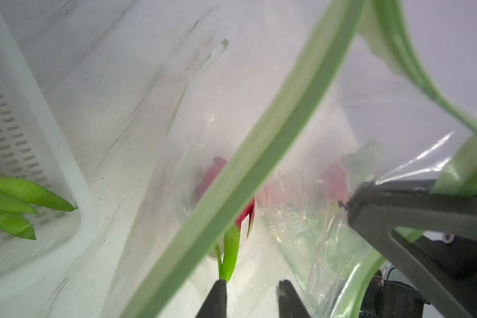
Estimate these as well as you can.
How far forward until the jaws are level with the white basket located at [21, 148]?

The white basket located at [21, 148]: 0.175 metres.

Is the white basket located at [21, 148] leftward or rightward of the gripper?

Confirmed: left.

